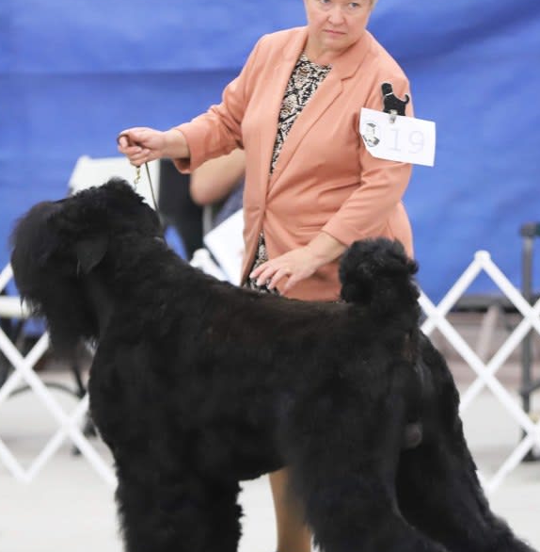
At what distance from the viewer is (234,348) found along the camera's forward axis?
6.32m

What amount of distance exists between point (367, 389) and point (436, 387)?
1.00 ft

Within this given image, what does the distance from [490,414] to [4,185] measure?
2.71 m

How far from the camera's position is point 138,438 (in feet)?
21.2

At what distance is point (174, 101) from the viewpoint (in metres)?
14.5

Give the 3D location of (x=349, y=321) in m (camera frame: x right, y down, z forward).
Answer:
(0.16, 0.09, 6.19)

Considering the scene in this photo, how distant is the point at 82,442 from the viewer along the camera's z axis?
36.6ft

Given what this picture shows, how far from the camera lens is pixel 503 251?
46.8 ft

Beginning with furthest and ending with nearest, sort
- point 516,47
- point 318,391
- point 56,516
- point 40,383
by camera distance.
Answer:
point 516,47
point 40,383
point 56,516
point 318,391

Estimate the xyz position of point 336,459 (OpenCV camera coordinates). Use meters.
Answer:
(0.13, 0.36, 6.05)

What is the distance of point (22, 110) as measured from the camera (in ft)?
49.2

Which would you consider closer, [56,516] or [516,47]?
[56,516]

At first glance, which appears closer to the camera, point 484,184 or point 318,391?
point 318,391

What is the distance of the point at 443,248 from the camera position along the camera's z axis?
47.4 ft

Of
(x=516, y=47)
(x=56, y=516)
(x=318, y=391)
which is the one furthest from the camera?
(x=516, y=47)

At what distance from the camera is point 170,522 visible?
6454mm

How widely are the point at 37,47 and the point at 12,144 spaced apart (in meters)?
0.63

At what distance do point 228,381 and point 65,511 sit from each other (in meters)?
3.59

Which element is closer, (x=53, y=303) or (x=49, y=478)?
(x=53, y=303)

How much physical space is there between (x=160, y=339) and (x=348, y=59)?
2.86 feet

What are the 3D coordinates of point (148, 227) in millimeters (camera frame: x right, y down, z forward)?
(-270, -107, 6778)

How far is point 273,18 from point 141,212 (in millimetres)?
7230

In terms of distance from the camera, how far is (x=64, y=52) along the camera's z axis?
14.6 metres
